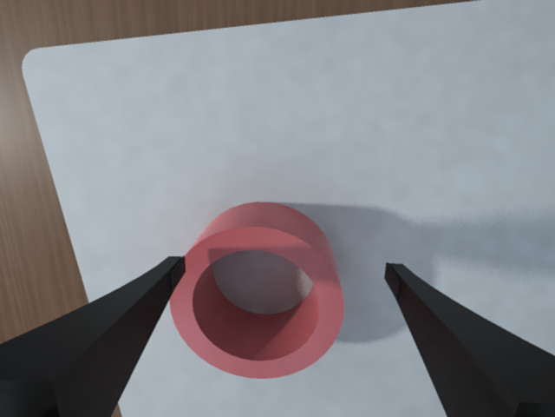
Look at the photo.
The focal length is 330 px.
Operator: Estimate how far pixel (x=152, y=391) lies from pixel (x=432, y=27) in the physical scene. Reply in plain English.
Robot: The actual distance between pixel (x=432, y=27) and pixel (x=152, y=391) is close to 13.4 inches.
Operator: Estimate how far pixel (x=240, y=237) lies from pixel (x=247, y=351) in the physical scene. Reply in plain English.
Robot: The actual distance between pixel (x=247, y=351) and pixel (x=240, y=237) is close to 3.3 inches.
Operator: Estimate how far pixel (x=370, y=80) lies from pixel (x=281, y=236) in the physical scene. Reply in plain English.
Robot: The actual distance between pixel (x=281, y=236) and pixel (x=370, y=80) is close to 4.3 inches.
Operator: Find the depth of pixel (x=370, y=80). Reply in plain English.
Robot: From the viewpoint of this photo, pixel (x=370, y=80) is 7.7 inches away.
